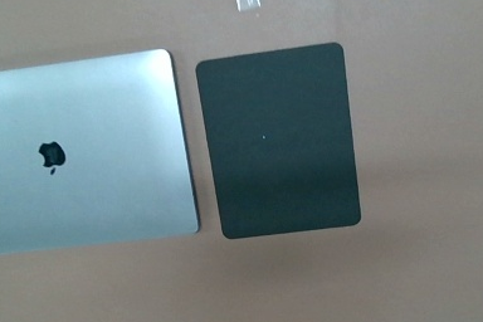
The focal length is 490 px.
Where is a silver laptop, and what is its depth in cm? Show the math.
Position in the image: (64, 154)
Edge pixels: (42, 67), (66, 246)
Apparent span = √((66 − 42)² + (246 − 67)²) = 181 px
True span ≈ 21.0 cm
Depth = focal length × true span / apparent span = 490 × 21.0 / 181 = 56.9 cm
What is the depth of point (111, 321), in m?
0.608
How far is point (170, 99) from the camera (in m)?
0.535
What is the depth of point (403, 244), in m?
0.567
